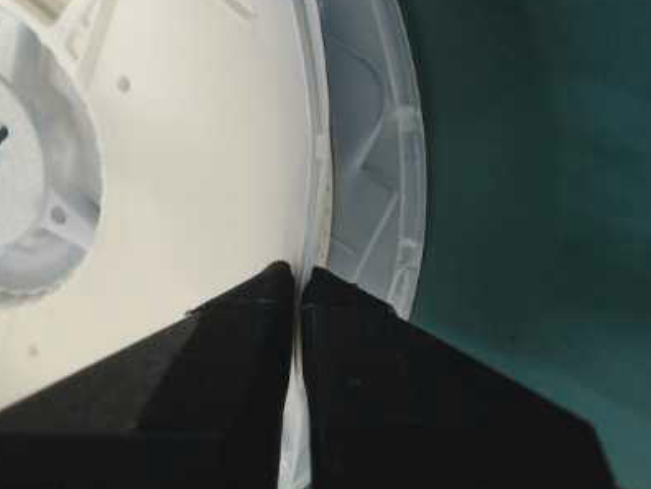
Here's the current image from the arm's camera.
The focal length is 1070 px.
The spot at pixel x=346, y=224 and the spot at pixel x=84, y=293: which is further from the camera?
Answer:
spot at pixel x=84, y=293
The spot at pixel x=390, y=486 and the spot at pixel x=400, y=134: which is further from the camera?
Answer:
spot at pixel x=400, y=134
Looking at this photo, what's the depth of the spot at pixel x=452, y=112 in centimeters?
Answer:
16.5
